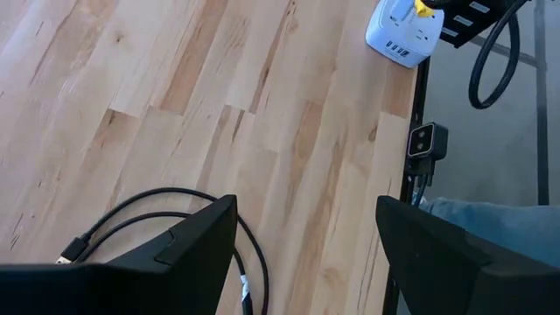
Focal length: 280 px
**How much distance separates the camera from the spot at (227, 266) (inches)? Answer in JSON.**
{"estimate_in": 3.7}

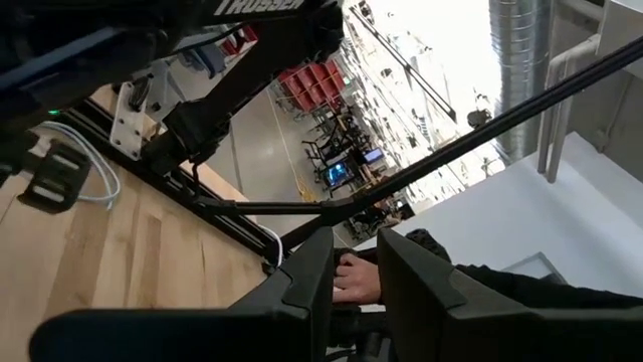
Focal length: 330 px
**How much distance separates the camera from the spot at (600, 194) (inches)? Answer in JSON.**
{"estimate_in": 111.0}

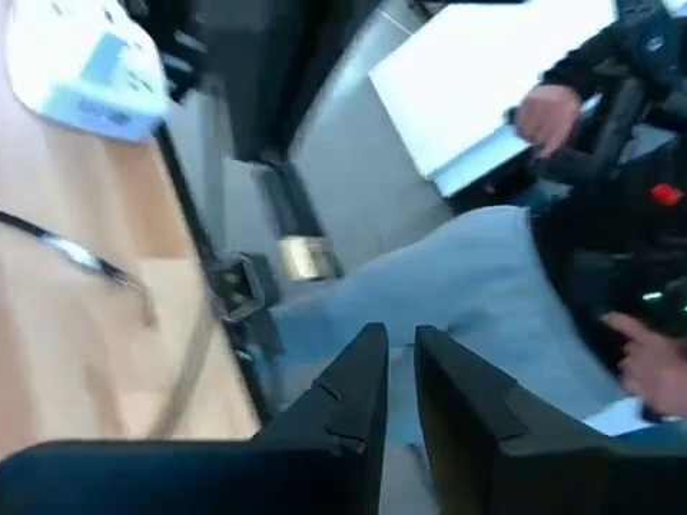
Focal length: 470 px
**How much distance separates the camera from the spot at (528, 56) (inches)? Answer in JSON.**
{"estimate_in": 109.6}

